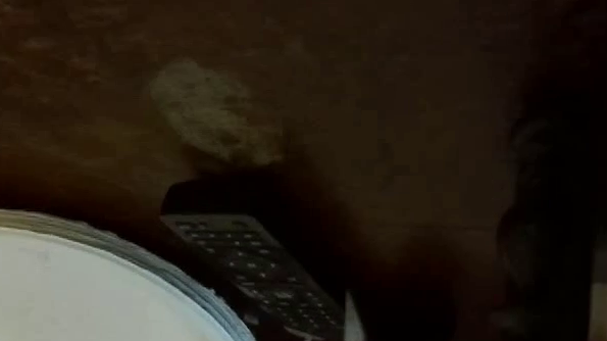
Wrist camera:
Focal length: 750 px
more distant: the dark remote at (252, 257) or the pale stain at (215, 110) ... The dark remote
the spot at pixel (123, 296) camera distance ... 44.9 centimetres
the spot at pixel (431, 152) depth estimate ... 29.9 centimetres
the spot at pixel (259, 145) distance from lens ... 32.0 centimetres
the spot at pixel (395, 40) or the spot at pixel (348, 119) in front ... The spot at pixel (395, 40)
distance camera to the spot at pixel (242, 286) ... 39.8 centimetres
